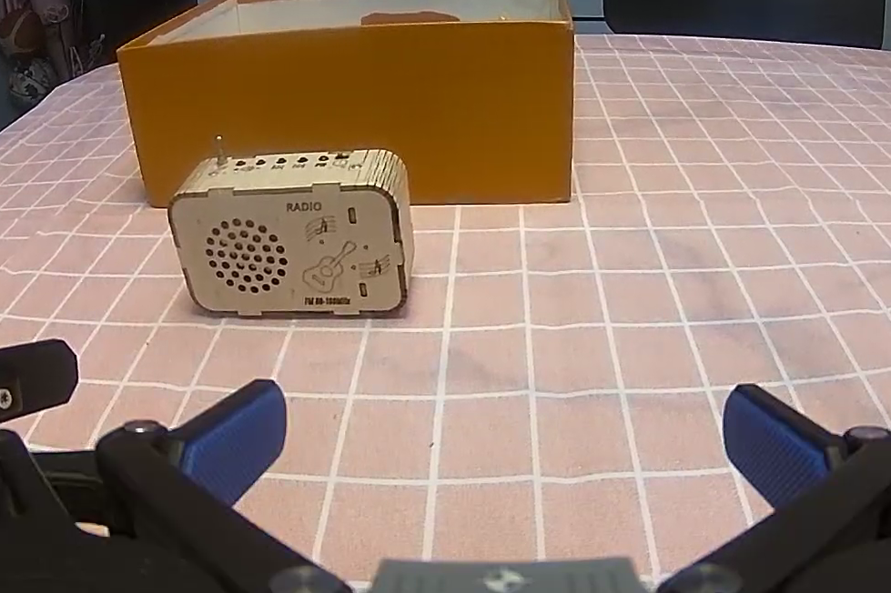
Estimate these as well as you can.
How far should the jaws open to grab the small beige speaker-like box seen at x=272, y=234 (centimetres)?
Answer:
approx. 7.5 cm
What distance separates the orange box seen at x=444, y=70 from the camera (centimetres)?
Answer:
approx. 36.9 cm
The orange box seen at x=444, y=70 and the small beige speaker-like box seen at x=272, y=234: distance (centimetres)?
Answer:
approx. 13.6 cm
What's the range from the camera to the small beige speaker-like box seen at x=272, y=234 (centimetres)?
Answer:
approx. 29.5 cm
